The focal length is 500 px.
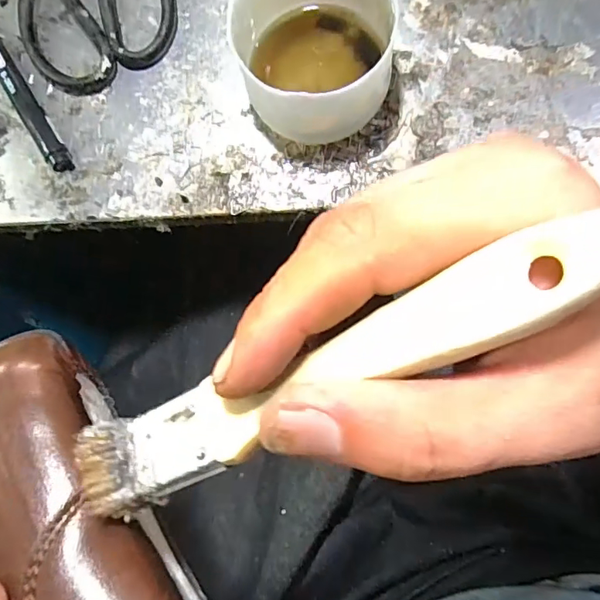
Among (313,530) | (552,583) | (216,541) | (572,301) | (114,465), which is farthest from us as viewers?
(216,541)

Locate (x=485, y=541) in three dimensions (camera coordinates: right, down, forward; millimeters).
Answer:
(133, 174, 359)

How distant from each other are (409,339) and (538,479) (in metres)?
0.33

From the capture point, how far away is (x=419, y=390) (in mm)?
104

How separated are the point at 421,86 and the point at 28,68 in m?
0.27

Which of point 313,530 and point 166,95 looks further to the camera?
point 313,530

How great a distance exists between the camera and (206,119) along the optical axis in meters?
0.33

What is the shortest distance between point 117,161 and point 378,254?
28.4 centimetres

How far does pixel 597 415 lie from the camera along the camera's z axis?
0.363 ft

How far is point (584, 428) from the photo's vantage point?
11.1 cm

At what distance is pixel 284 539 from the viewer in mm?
384

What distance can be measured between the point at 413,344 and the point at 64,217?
30.1 cm

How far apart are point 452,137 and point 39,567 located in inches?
11.96

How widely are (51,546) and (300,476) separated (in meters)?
0.28

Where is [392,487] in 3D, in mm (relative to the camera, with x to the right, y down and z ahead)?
(73, 149, 395)

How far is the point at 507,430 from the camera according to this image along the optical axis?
0.342ft

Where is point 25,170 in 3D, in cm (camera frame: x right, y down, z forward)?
(-18.8, -8.9, 33.8)

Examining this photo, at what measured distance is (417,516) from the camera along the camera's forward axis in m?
0.38

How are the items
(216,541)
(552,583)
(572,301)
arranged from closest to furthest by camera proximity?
(572,301) → (552,583) → (216,541)

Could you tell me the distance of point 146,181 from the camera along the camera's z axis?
1.083 ft

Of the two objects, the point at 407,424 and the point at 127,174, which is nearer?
the point at 407,424

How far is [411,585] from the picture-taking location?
0.35 meters
